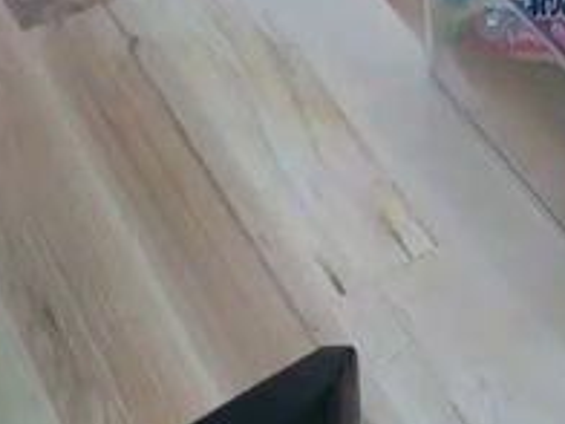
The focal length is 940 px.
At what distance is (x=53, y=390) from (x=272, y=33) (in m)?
0.16

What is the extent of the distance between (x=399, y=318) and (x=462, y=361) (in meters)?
0.03

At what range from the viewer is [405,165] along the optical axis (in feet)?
1.13

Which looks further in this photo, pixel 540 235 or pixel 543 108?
pixel 543 108

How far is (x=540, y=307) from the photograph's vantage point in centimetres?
30.8

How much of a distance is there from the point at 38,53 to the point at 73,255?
9.3cm

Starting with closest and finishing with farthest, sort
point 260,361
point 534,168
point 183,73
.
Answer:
point 260,361, point 534,168, point 183,73

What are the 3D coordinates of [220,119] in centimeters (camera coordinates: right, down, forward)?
(-2.1, -3.4, 36.2)

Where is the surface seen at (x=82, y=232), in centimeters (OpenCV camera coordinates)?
(-6.5, 0.7, 33.9)

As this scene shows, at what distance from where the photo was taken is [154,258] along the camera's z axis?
33.2cm

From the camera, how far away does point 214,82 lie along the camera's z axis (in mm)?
372

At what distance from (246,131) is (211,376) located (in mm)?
97

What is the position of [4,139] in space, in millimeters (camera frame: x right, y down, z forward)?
(-95, -25, 364)

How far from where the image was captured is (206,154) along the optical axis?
0.35 meters

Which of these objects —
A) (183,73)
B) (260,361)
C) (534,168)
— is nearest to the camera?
(260,361)

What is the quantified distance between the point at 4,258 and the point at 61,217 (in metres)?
0.02

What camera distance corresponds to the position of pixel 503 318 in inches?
12.06

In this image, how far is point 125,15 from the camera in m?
0.39

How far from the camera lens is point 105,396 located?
306 mm

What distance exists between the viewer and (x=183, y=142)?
357 millimetres

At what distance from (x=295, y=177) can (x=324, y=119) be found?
0.092 ft

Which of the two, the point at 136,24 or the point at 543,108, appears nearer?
the point at 543,108
